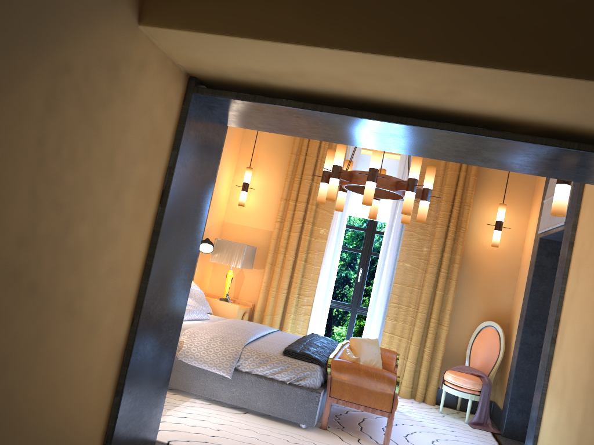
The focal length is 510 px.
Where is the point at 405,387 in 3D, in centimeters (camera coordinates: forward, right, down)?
(623, 131, 187)

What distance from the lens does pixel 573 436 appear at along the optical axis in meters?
3.66

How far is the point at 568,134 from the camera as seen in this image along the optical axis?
2.42m

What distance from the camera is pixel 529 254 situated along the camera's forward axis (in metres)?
6.04

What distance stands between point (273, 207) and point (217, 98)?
4275 millimetres

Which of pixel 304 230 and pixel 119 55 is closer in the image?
pixel 119 55

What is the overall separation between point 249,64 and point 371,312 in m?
4.66

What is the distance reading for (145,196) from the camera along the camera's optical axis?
257 centimetres

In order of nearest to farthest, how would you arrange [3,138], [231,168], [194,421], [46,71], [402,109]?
[3,138], [46,71], [402,109], [194,421], [231,168]

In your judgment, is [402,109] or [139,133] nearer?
[139,133]

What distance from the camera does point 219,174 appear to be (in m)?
6.68

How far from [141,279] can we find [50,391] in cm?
73

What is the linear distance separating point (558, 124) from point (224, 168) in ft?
16.4

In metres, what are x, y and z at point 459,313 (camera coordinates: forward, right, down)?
(6.42, 2.02, 1.00)

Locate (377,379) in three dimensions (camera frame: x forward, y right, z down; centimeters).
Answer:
(425, 66, 121)

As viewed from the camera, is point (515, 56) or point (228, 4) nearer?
point (515, 56)

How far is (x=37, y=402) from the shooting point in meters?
2.07

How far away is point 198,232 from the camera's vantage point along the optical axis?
320 centimetres

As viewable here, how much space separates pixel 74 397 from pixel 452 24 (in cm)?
224

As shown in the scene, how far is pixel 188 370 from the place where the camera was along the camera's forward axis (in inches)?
175

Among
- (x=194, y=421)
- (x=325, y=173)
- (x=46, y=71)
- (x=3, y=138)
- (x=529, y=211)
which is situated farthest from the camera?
(x=529, y=211)

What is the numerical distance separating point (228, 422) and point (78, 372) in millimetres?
1968

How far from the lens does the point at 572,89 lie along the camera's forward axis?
195 centimetres
